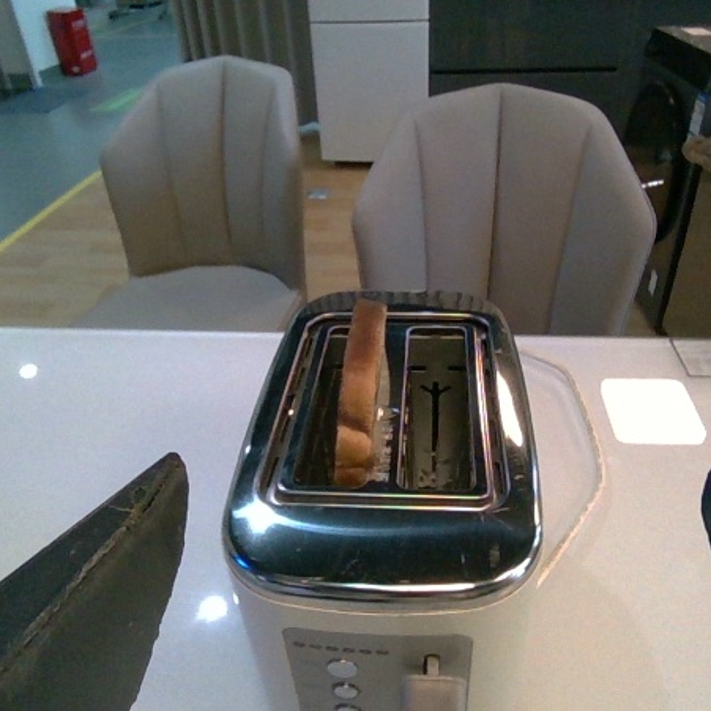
Q1. Looking at the wrist feed, should the fingers be moved up or down to point at the lever at pixel [426, 675]?
A1. down

Q2. Moving forward 200 mm along where it's aimed, does the hand stay short of the toaster at pixel [387, 546]?
A2. no

Q3. gripper cam: up or down to line up with the toaster at pixel [387, 546]?
A3. down

Q4. gripper pushed 50 mm where it points... still short of the lever at pixel [426, 675]?
A4. yes

Q5. Along the gripper's pointing direction, how far is the fingertip plane from the bread at pixel [358, 387]?
A5. ~191 mm

Q6. How far left or right of the fingertips is the toaster at pixel [387, 546]?
A6. left by 11 mm

Q7. Must the jaws be moved left so they line up with the bread at pixel [358, 387]?
A7. yes

